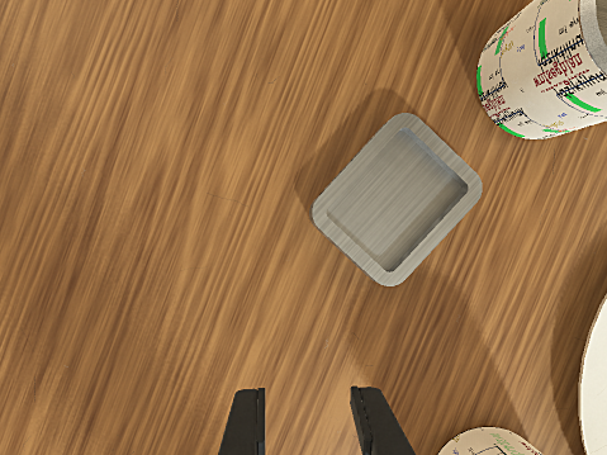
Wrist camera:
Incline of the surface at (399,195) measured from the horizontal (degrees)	0
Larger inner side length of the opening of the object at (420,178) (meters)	0.069
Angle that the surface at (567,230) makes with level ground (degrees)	0
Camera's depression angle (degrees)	85
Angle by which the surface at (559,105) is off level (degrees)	90
